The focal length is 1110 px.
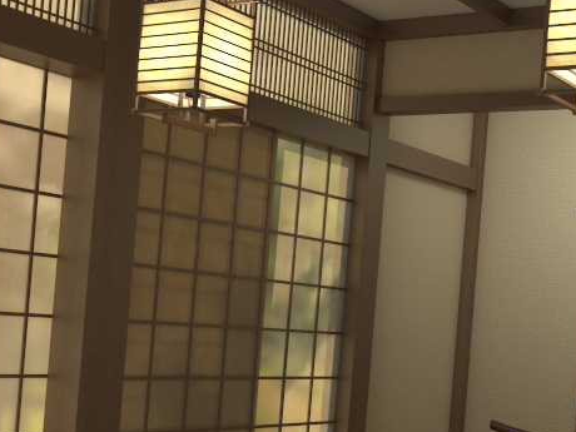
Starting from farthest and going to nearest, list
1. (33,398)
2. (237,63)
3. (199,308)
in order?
(199,308), (33,398), (237,63)

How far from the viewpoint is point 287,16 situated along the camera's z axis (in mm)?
5783

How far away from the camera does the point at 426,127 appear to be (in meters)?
6.93

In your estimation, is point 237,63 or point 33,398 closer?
point 237,63

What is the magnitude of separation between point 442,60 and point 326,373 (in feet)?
6.03

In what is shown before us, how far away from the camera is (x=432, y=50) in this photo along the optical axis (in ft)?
20.3

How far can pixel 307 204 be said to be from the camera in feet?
19.5

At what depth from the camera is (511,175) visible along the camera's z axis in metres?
7.30

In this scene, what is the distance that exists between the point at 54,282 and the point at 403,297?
267 cm

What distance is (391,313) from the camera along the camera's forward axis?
663 cm

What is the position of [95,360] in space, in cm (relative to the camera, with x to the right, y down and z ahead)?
(-79, 59, 459)

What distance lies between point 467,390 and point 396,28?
2499 millimetres

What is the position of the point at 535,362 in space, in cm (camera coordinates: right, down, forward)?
(159, 94, 703)

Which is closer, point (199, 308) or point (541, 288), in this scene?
point (199, 308)

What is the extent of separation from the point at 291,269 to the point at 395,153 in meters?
1.10

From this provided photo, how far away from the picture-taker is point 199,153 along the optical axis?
17.2ft

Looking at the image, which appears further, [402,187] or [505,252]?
[505,252]

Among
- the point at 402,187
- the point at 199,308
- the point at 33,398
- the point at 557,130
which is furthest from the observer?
the point at 557,130

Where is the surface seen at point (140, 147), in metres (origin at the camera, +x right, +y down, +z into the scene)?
(-0.62, -0.29, 4.80)

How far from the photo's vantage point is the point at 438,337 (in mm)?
7117

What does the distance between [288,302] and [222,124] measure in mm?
2818

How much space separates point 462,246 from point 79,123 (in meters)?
3.40

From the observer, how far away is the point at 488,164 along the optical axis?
7.41 m
